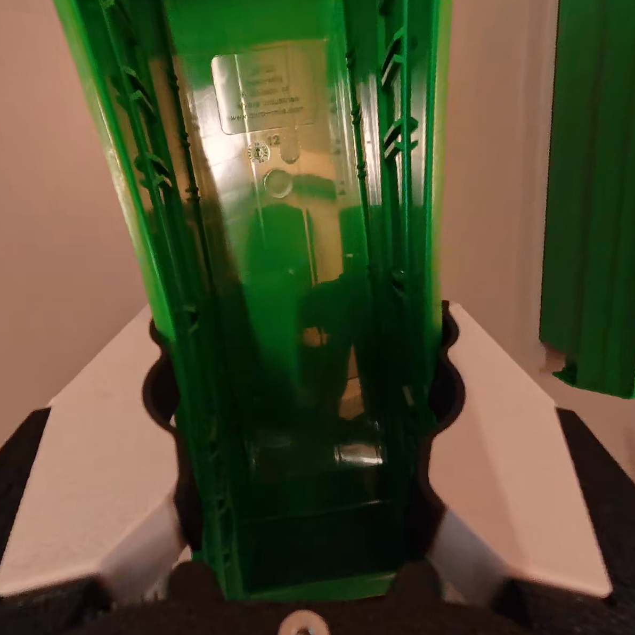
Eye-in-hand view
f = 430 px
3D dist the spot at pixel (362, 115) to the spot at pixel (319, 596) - 19 centimeters
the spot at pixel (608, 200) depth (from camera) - 26 centimeters
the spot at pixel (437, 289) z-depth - 12 centimeters
